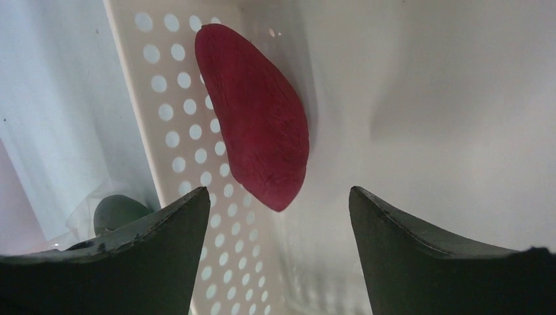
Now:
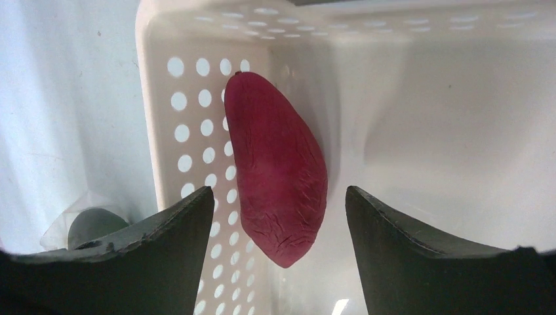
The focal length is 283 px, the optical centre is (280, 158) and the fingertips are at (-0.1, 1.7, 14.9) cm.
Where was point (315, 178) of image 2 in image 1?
[289, 115]
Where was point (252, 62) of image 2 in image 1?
[223, 19]
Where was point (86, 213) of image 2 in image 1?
[107, 199]
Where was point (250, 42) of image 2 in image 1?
[218, 1]
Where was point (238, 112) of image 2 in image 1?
[207, 60]
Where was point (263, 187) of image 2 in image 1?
[240, 128]
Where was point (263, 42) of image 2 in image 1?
[232, 2]
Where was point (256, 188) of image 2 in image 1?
[234, 130]
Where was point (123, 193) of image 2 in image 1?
[138, 178]
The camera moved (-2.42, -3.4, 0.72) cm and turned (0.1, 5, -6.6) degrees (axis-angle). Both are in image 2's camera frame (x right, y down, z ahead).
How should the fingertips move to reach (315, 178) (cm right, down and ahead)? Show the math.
Match in image 1: (289, 115)
Lens distortion: small
Corrected for the turn = (289, 115) rotated by (-0.1, -5, 6.6) degrees = (269, 115)
Shift in y = 115 - 178 = -63 px
Pixels from centre = 115 - 158 = -43 px
Depth = (focal length * move down - pixels from centre * move ahead) / shift = (283 * (-3.4) - (-43) * 0.72) / (-63) = (-962.2 - (-30.96)) / (-63) = -931.24 / (-63) = 14.8 cm
Right of the camera = (x - centre x) * depth / focal length = (315 - 280) * 14.8 / 283 = 1.8 cm
Down from the camera = (y - centre y) * depth / focal length = (178 - 158) * 14.8 / 283 = 1.0 cm
From the fingertips = (right, down, depth) - fingertips = (1.8, 1.0, 14.8) - (-0.1, 1.7, 14.9) = (1.9, -0.7, -0.1) cm
Is that point where the fingertips would close? yes
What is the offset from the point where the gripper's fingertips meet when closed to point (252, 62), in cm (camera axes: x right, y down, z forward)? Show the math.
Match in image 1: (223, 19)
Lens distortion: small
Corrected for the turn = (223, 19) rotated by (-0.1, -5, 6.6) degrees = (214, 10)
Shift in y = 10 - 62 = -52 px
Pixels from centre = 10 - 158 = -148 px
Depth = (focal length * move down - pixels from centre * move ahead) / shift = (283 * (-3.4) - (-148) * 0.72) / (-52) = (-962.2 - (-106.56)) / (-52) = -855.64 / (-52) = 16.5 cm
Right of the camera = (x - centre x) * depth / focal length = (252 - 280) * 16.5 / 283 = -1.6 cm
Down from the camera = (y - centre y) * depth / focal length = (62 - 158) * 16.5 / 283 = -5.6 cm
From the fingertips = (right, down, depth) - fingertips = (-1.6, -5.6, 16.5) - (-0.1, 1.7, 14.9) = (-1.5, -7.3, 1.6) cm
Is that point where the fingertips would close? no
